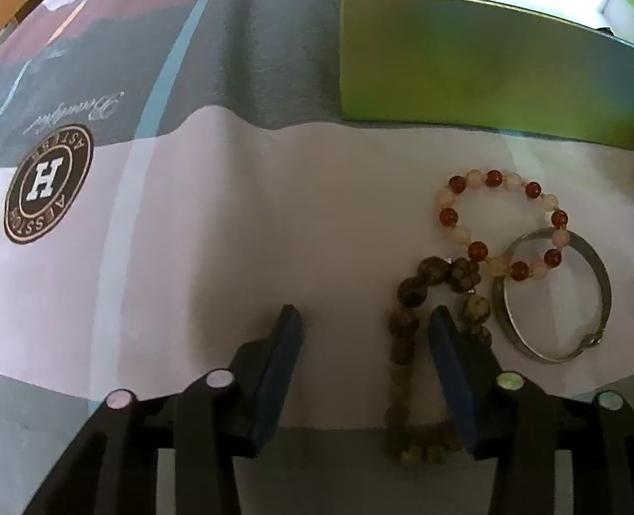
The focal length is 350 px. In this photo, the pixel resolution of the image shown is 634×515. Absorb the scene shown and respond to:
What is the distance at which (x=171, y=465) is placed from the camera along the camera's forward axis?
11.0 cm

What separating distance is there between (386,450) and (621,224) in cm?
15.8

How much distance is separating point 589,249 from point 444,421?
0.103 metres

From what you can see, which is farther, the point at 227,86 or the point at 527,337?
the point at 227,86

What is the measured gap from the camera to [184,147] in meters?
0.151

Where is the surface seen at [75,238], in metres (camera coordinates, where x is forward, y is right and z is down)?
(0.147, -0.124, -0.006)

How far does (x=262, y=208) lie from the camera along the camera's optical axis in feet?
0.467

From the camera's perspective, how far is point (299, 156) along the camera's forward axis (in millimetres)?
154

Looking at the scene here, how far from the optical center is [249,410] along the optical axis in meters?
0.076

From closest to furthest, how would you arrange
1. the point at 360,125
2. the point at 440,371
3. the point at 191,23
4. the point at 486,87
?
the point at 440,371 → the point at 486,87 → the point at 360,125 → the point at 191,23

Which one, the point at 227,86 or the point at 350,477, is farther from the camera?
the point at 227,86

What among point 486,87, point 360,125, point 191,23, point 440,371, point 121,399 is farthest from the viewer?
point 191,23

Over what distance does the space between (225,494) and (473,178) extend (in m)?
0.147

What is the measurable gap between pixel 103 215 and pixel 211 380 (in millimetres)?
116

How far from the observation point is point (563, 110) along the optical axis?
0.130 m

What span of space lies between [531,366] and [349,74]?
14.0 cm

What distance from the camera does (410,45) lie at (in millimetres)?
113

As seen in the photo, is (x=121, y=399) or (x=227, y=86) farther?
(x=227, y=86)

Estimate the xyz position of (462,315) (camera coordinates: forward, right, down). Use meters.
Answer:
(0.122, 0.053, 0.023)

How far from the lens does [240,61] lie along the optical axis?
6.95 inches

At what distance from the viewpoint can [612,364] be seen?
10.8cm

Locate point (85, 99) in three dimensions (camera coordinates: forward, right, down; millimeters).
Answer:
(186, -165, -102)
